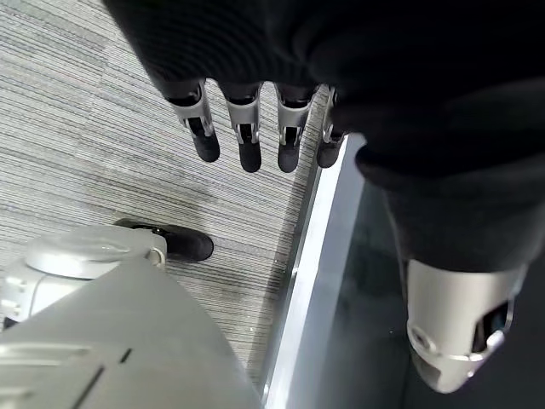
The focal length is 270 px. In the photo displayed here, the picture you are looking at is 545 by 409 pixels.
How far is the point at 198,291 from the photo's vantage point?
1.686 feet

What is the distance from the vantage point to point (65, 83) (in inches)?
17.25

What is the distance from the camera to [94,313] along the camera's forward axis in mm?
91

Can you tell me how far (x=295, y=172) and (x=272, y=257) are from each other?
0.643ft

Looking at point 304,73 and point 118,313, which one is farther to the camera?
point 118,313

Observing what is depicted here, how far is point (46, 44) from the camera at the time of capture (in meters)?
0.428

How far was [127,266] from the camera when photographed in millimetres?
165

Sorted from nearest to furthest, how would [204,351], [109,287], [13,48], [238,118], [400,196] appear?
[400,196] → [204,351] → [109,287] → [238,118] → [13,48]

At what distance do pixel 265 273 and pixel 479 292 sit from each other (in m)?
0.517

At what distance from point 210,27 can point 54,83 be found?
54.0 centimetres

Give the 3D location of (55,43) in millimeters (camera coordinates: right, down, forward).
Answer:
(-365, -290, 433)

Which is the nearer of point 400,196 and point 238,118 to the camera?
point 400,196

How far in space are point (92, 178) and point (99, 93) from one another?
14.6cm

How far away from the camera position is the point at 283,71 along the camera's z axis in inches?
2.86

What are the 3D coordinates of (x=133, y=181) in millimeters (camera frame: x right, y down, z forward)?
(-257, -69, 474)

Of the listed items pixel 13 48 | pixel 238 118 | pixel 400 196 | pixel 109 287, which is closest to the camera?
pixel 400 196

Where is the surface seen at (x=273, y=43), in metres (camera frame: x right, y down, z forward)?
(-0.001, -0.040, 0.061)

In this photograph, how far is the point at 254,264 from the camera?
1.826ft

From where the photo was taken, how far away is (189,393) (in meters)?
0.062

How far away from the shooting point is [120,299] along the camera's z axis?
0.106 metres

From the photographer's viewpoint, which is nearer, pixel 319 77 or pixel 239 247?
pixel 319 77

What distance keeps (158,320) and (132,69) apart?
53.2 centimetres

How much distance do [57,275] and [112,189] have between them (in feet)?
1.140
